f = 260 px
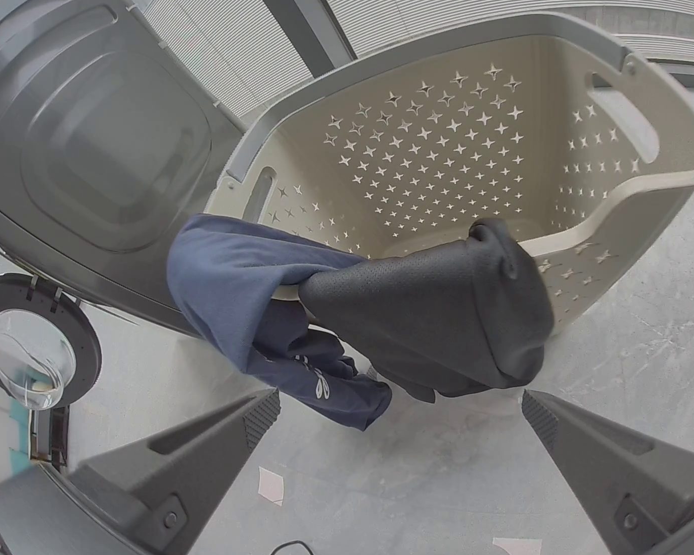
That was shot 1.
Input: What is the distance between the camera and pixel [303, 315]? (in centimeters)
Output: Around 19.3cm.
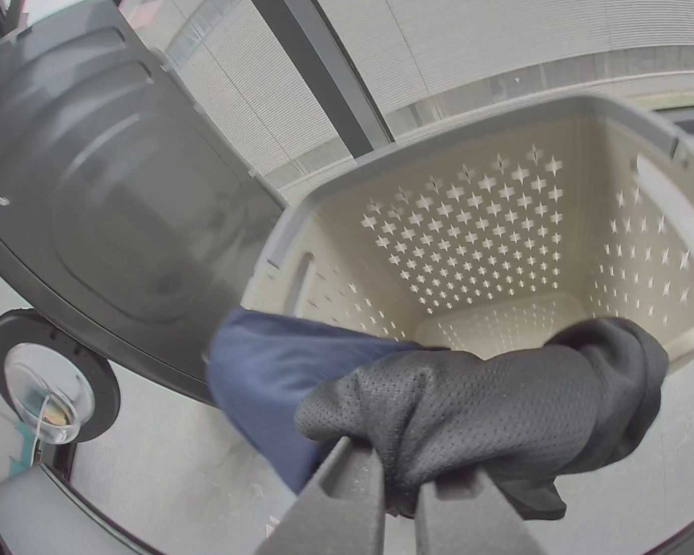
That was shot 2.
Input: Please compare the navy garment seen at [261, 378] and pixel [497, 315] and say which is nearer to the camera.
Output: That would be the navy garment seen at [261, 378].
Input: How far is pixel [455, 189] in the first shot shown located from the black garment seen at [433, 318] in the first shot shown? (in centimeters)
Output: Just about 31.1cm.
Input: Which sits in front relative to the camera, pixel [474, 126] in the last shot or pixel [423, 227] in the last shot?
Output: The closer one is pixel [474, 126] in the last shot.
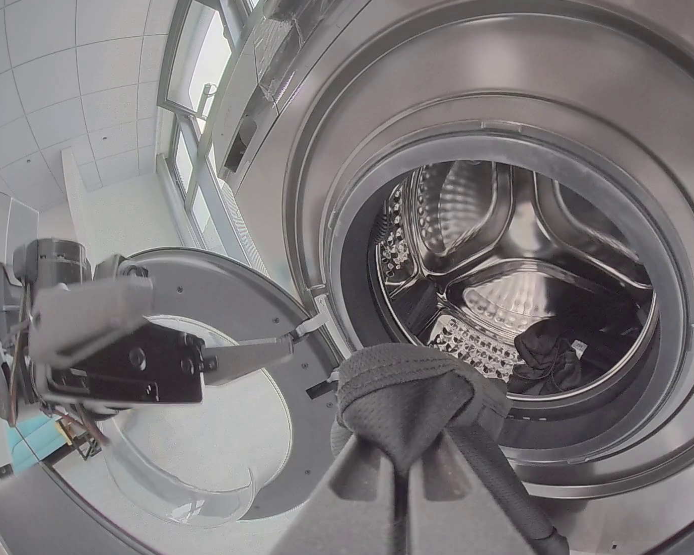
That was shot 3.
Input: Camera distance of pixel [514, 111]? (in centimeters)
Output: Estimated at 10.1cm.
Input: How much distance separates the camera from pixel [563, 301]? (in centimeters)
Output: Maybe 35.8cm.
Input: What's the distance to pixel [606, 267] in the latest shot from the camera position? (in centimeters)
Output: Estimated at 28.2cm.
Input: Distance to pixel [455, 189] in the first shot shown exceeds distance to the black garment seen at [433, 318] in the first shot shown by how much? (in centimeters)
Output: Pixel [455, 189] in the first shot shown is farther by 23.5cm.
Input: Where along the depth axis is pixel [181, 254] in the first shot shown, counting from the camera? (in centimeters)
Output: It's 18.6cm away.
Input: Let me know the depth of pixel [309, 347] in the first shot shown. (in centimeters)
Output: Depth: 21.9cm.
